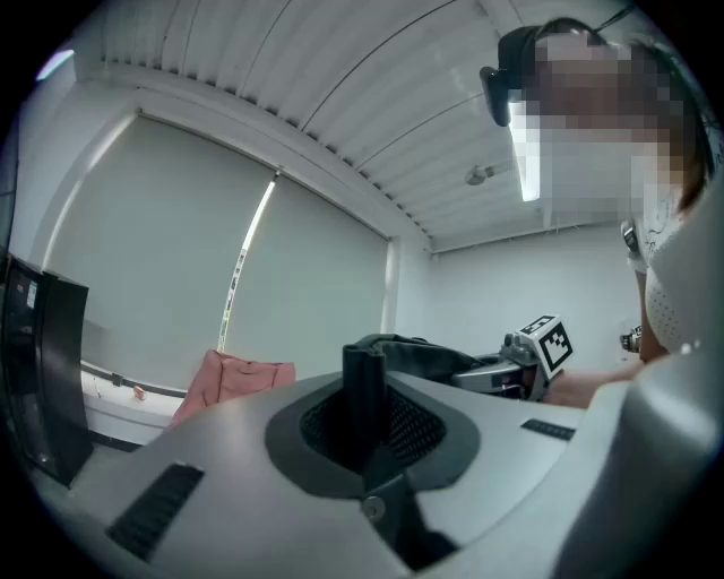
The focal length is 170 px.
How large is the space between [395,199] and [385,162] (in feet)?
1.94

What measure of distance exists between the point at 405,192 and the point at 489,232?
154.4 centimetres

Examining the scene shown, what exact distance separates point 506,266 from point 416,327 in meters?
1.70

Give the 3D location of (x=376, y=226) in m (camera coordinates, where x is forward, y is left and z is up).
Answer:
(2.255, -0.175, 0.881)

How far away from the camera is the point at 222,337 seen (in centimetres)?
102.8

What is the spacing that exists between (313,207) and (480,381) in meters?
1.91

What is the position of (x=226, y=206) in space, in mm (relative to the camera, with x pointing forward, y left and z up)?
(1072, 1095, 679)

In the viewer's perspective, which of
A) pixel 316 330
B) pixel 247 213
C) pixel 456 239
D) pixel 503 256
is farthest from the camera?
pixel 456 239

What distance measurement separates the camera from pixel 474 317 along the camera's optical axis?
234.4cm

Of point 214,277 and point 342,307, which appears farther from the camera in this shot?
point 342,307

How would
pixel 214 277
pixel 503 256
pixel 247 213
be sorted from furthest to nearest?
pixel 503 256 > pixel 247 213 > pixel 214 277

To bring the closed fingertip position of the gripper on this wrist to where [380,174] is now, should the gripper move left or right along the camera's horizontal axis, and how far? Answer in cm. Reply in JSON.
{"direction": "right", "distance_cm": 19.3}

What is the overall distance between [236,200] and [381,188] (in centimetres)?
162.0

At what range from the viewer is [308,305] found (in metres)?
1.56

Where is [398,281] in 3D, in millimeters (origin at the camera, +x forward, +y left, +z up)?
(2259, -475, 131)

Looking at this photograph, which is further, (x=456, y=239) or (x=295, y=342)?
(x=456, y=239)

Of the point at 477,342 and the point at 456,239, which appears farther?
the point at 456,239

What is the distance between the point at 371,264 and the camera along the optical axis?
221.2cm

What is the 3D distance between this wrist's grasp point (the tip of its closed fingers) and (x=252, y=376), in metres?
1.20

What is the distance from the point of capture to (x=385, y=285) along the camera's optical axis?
236.7 centimetres

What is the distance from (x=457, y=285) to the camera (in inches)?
104.18

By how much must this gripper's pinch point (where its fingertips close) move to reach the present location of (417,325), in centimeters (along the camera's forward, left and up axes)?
(238.9, -82.1, -47.0)

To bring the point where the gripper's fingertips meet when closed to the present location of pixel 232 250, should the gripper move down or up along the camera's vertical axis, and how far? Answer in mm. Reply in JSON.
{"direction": "up", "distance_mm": 366}

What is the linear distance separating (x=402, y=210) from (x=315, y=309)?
182.9 centimetres

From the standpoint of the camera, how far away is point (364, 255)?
7.024 feet

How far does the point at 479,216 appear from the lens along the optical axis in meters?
2.15

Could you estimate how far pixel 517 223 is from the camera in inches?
78.76
